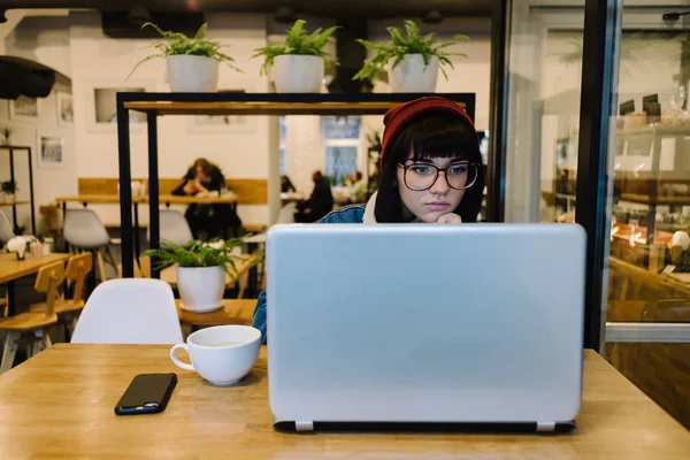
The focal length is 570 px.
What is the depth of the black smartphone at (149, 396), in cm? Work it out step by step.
Edges: (115, 414), (176, 374)
Actual size parallel to the image plane: about 12.6 cm
Apparent size = sqrt((176 - 115)^2 + (414 - 374)^2) = 73 px
Distance from the camera = focal length * actual size / apparent size = 570 * 12.6 / 73 = 98.4 cm
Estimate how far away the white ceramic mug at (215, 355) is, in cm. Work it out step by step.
Edges: (169, 353), (259, 353)
Actual size parallel to the image plane: about 16.5 cm
Apparent size = 259 - 169 = 90 px
Distance from the camera = focal length * actual size / apparent size = 570 * 16.5 / 90 = 104.5 cm
